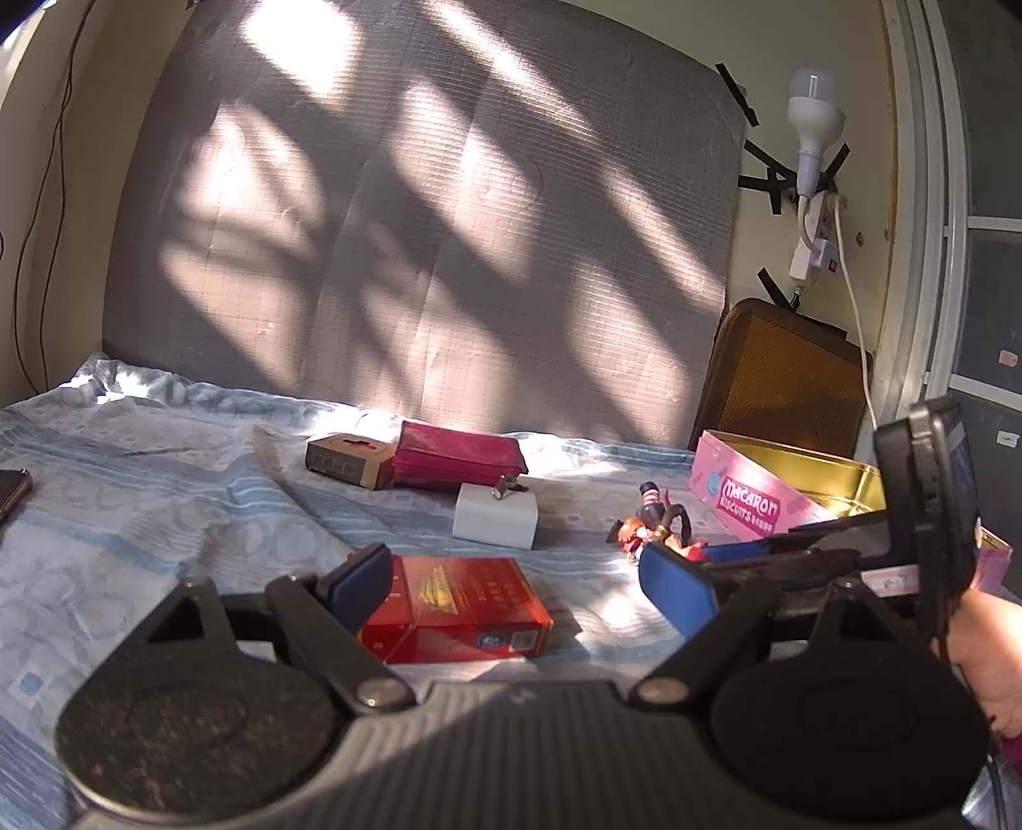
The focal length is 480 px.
Q: For a time-of-flight sensor at the lens, would the red cigarette pack or the dark red pouch return its echo earlier? Answer the dark red pouch or the red cigarette pack. Answer in JSON.
A: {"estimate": "the red cigarette pack"}
Q: Which way should the camera turn, left or right, for the small brown box @ (x=356, y=459) to leave the frame before whatever is at the centre of the current view does? Answer in JSON.
A: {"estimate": "right"}
Q: Which of the image's two halves, right or left, should you print if you want the part of the small brown box @ (x=356, y=459) out of the print? Answer in JSON.
A: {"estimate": "right"}
